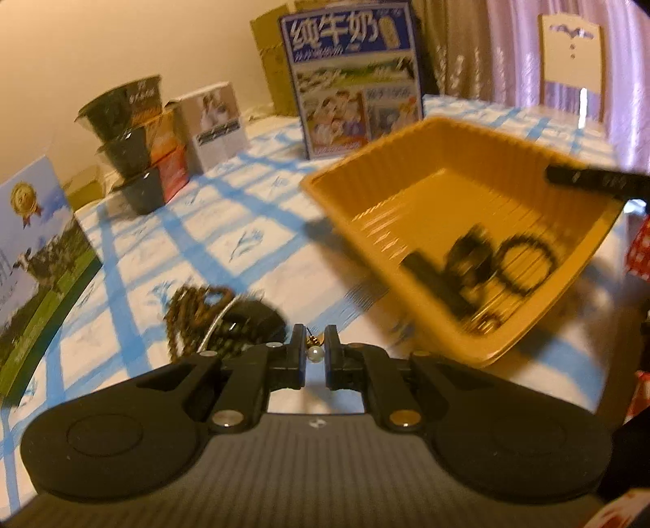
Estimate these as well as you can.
- If I'm looking through this camera, how far away is the black watch at (467, 260)? Reply in plain English.
- The depth is 21.8 centimetres.
- How far away from the viewer does the surface at (221, 101) sit? Reply in plain English.
- Looks like 58.9 centimetres.
- How far does the camera sit from the surface at (331, 320)? Reply in plain English.
- Somewhere near 23.5 centimetres.
